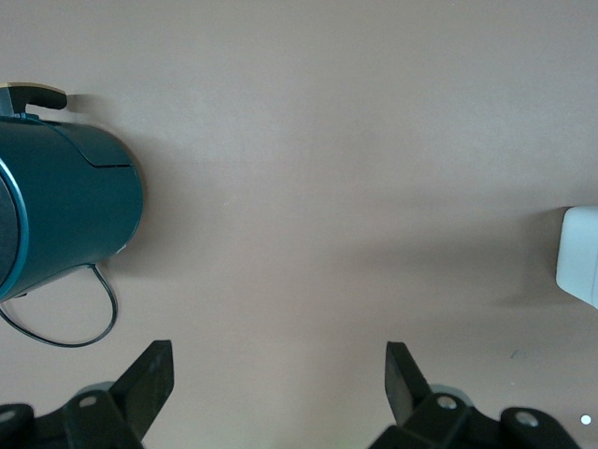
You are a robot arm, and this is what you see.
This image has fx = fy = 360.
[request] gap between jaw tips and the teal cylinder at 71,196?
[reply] It's 0.391 metres.
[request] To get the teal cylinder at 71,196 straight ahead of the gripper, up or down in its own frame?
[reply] It's up.
